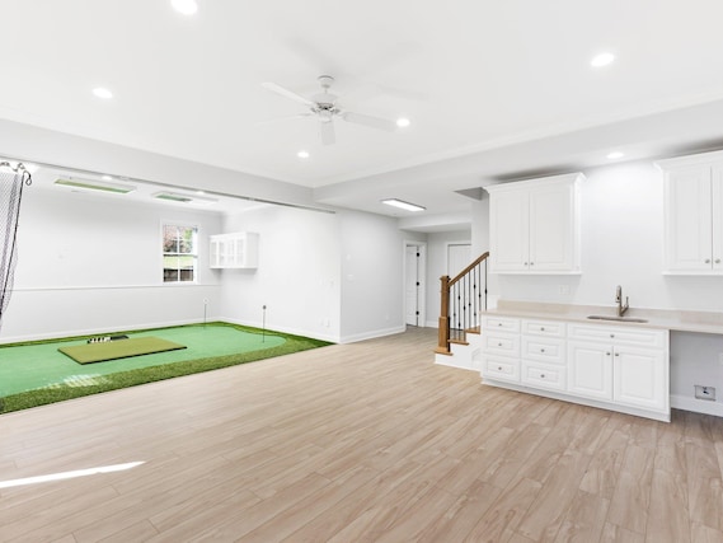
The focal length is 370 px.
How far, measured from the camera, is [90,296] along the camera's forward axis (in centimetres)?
765

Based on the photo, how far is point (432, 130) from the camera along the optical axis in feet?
13.0

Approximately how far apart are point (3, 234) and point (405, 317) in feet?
23.7

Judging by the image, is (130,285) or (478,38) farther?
(130,285)

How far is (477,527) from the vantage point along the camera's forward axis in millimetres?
2110

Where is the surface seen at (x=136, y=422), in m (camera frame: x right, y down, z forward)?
(-2.10, 1.41, 3.46)

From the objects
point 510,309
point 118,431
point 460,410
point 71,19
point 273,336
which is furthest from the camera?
point 273,336

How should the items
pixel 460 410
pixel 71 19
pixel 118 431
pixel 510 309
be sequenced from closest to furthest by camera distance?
pixel 71 19 → pixel 118 431 → pixel 460 410 → pixel 510 309

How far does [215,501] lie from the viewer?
2.31m

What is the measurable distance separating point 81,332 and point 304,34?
25.8ft

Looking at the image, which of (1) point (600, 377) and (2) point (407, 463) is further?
(1) point (600, 377)

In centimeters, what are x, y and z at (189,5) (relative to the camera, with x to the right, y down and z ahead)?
(-97, -150, 210)

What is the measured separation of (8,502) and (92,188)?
6.13m

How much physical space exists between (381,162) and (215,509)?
166 inches

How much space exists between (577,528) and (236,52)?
11.9ft

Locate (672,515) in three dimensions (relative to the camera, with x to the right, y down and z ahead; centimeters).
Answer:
(182, 143, 222)

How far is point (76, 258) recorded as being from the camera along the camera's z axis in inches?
294

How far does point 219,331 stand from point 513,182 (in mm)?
6664

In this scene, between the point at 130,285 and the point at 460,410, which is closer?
the point at 460,410

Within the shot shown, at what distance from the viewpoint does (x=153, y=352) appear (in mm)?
6065

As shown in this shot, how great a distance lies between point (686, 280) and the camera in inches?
151

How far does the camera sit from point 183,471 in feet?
8.70

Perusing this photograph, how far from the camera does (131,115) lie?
3.56 m
